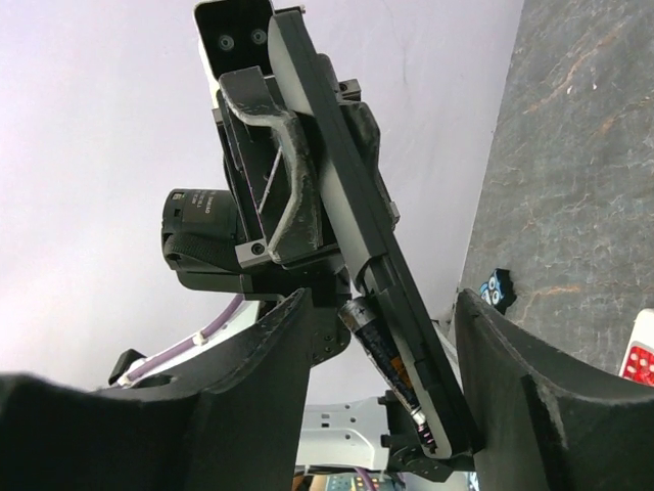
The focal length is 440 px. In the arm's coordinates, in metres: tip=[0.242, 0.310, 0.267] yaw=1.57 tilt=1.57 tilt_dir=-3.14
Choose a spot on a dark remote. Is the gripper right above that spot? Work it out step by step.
Dark remote: pixel (336, 174)
Where the gripper would land: right of the image
Error right in the image ≈ 0.034 m (measured in the arm's xy plane; from this camera angle, the point appears left of the landing spot)
Error up in the image ≈ 0.017 m
Image right, in the arm's axes = (cos(yaw), sin(yaw)) = (cos(1.57), sin(1.57)) = (0.001, 1.000)
Image up, in the arm's axes = (-sin(yaw), cos(yaw)) = (-1.000, 0.001)
Move = error right · image right + error up · image up = 0.034 · (0.001, 1.000) + 0.017 · (-1.000, 0.001) = (-0.017, 0.034) m
Target = tip + move = (0.242, 0.310) + (-0.017, 0.034) = (0.225, 0.344) m
Distance to move = √((-0.017)² + 0.034²) = 0.038 m
Lined up (within 0.02 m)? 0.038 ≥ 0.02, so no
